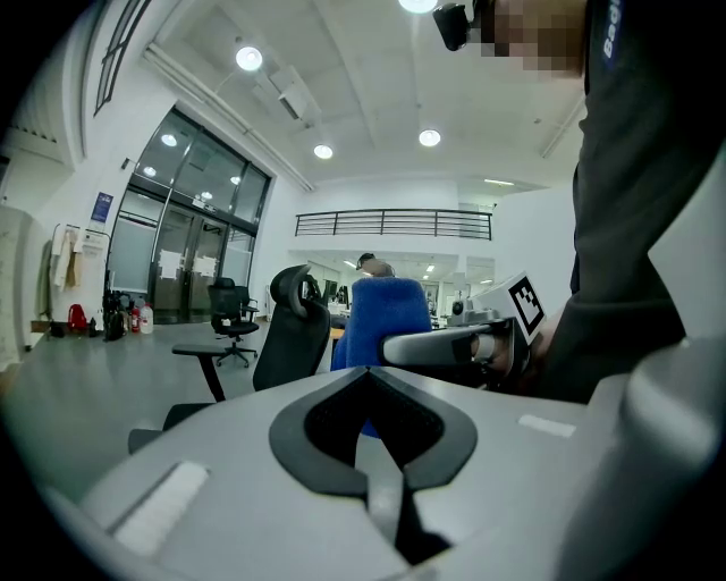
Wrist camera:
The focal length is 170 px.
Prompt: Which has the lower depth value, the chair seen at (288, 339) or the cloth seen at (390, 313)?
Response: the cloth

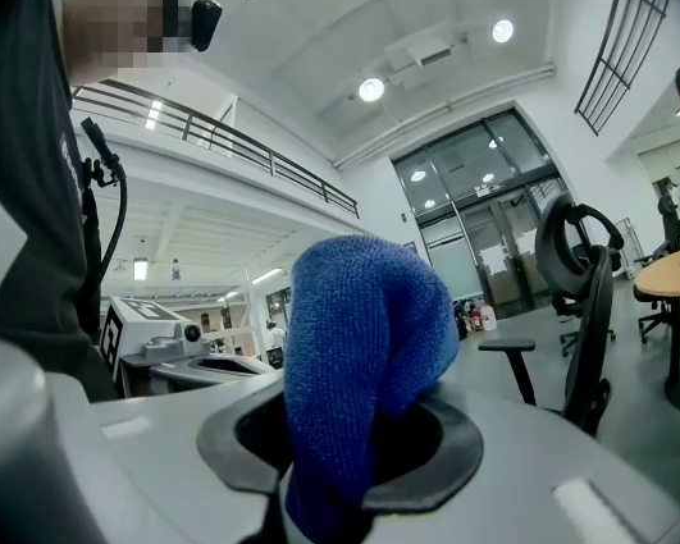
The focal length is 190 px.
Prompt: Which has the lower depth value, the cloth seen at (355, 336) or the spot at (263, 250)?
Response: the cloth seen at (355, 336)

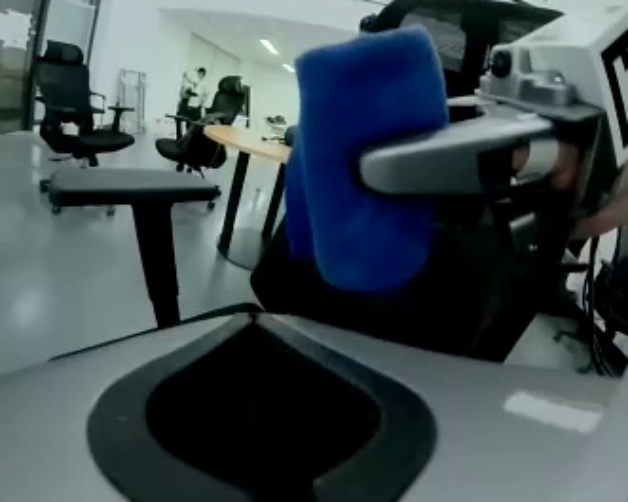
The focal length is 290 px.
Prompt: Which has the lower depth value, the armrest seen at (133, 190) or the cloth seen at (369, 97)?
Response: the cloth

